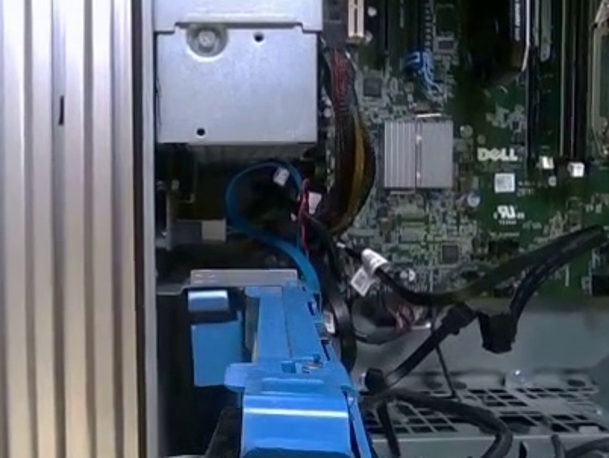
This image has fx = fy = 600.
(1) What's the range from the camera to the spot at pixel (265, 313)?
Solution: About 19.8 cm from the camera.
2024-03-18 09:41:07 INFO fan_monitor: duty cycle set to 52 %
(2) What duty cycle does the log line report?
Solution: 52 %
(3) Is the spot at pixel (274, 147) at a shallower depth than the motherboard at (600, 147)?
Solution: Yes.
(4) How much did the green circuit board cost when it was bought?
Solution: The photo can't tell.
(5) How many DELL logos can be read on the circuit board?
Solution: Just one.
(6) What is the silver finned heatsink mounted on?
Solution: The heatsink is mounted on the green circuit board.
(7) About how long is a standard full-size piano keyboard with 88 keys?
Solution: It is about 1.2 metres long.
